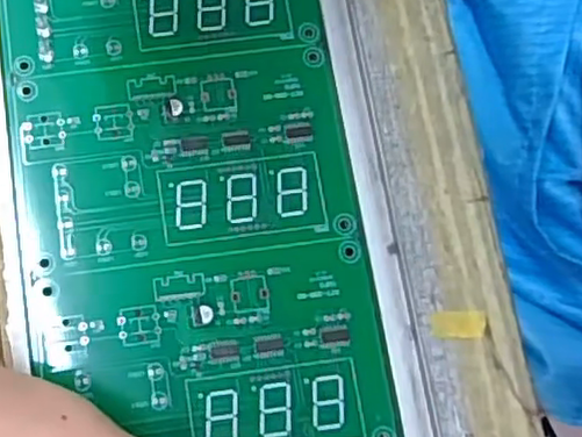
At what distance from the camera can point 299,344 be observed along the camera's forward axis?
272mm

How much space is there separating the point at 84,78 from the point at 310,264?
0.112m

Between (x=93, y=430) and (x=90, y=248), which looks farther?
(x=90, y=248)

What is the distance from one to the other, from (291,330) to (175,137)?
0.274ft

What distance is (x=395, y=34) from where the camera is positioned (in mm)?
289

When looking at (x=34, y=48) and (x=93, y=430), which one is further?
(x=34, y=48)

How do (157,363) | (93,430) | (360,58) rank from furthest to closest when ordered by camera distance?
1. (360,58)
2. (157,363)
3. (93,430)

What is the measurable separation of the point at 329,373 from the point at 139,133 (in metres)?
0.113

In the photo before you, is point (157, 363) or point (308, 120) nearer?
point (157, 363)

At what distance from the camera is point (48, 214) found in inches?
10.23

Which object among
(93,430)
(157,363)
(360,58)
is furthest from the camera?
(360,58)

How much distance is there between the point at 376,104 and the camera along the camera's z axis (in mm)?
284

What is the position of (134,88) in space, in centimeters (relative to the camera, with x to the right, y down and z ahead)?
(-6.1, -5.0, 27.4)

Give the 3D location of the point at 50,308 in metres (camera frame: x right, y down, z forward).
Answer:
(-0.087, 0.033, 0.254)

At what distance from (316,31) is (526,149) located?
0.164 meters

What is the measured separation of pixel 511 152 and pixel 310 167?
171 mm

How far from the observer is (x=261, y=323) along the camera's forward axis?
0.270 metres

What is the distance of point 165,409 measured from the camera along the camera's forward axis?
25.8 centimetres

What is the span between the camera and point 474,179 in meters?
0.284

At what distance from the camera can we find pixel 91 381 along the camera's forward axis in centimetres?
25.4

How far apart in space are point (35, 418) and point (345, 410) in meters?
0.117

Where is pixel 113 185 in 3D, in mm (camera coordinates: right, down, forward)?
(-67, -12, 267)

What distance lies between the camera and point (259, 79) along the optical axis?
0.937ft
